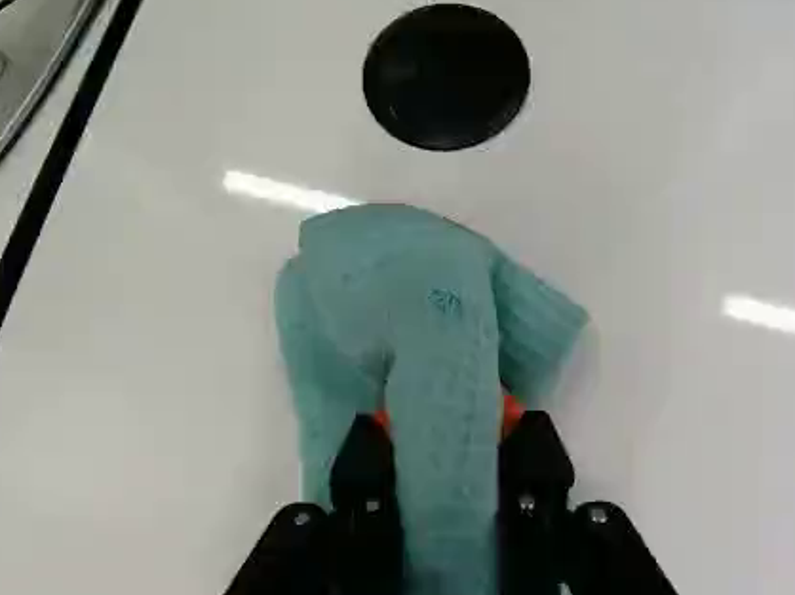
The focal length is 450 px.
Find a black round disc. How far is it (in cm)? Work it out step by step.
Location: (447, 67)
Endpoints: (364, 76), (529, 76)
Size in pixels = 529 − 364 = 165 px
True size ≈ 8.9 cm
Distance = focal length × true size ÷ size in pixels = 450 × 8.9 ÷ 165 = 24.3 cm
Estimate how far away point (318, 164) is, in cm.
23.5
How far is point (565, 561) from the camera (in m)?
0.118
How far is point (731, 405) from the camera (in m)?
0.203
